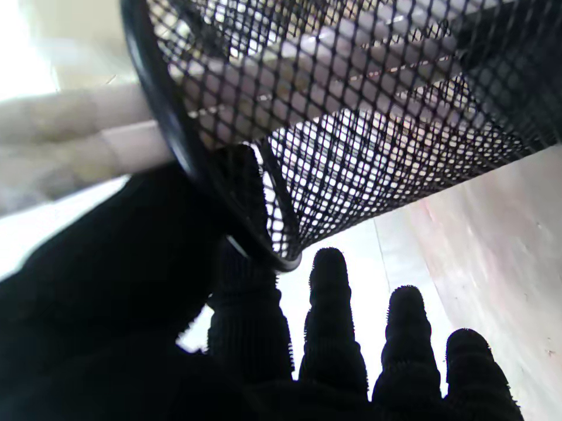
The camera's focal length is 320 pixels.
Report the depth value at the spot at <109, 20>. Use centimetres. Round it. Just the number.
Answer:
43
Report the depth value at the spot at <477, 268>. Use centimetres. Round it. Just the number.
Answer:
22
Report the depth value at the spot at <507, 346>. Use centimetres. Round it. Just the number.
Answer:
22
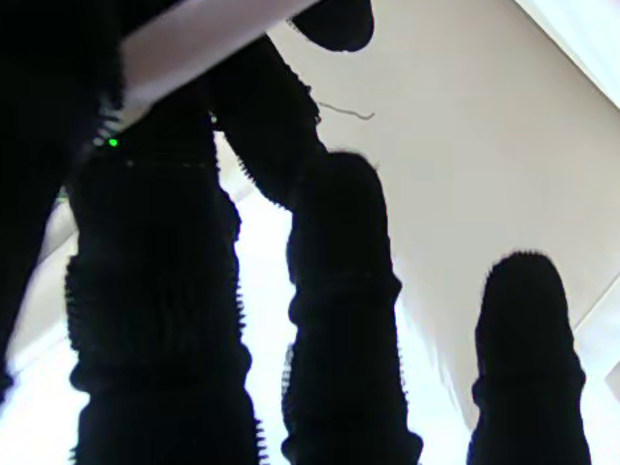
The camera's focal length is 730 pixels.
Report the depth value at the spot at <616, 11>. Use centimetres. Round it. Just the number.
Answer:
48
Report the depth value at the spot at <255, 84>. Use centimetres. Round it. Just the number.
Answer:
15
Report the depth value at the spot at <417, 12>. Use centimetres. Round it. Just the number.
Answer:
57
